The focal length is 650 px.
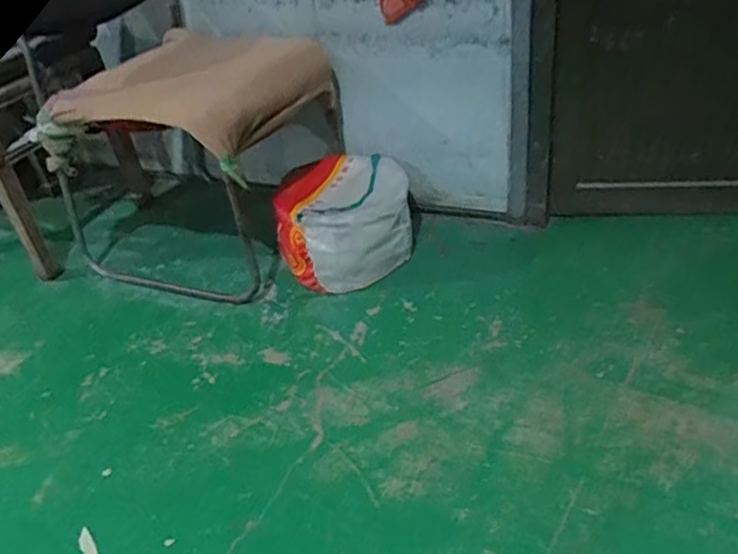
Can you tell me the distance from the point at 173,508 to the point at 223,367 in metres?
0.33

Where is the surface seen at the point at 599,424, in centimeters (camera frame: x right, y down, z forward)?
(37.0, 23.7, 104.3)

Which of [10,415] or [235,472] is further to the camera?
[10,415]

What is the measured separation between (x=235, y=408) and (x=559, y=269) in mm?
786

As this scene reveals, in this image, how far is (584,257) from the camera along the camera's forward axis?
148.5 cm

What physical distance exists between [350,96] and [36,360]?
3.007ft

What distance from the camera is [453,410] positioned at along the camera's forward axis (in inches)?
43.34

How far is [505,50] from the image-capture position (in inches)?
53.69

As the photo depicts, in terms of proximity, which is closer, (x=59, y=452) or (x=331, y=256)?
(x=59, y=452)

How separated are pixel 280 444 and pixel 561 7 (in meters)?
1.02

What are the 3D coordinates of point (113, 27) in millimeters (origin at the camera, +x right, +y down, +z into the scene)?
(-662, -644, 1665)

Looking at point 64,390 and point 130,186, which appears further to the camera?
point 130,186

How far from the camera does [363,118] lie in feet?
5.22

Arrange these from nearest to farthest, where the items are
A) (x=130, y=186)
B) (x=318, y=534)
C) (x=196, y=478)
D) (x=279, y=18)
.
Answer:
1. (x=318, y=534)
2. (x=196, y=478)
3. (x=279, y=18)
4. (x=130, y=186)

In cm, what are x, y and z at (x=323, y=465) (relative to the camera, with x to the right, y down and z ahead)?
(-7.2, 30.3, 103.9)

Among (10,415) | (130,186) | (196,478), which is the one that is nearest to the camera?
(196,478)

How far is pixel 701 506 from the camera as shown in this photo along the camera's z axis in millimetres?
896

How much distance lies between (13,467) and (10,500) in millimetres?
68

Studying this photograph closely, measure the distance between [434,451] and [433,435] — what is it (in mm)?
35

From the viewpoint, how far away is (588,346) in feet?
3.87

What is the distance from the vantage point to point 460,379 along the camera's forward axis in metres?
1.16

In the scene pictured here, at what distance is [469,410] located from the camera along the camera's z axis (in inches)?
43.08

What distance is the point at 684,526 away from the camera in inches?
34.61
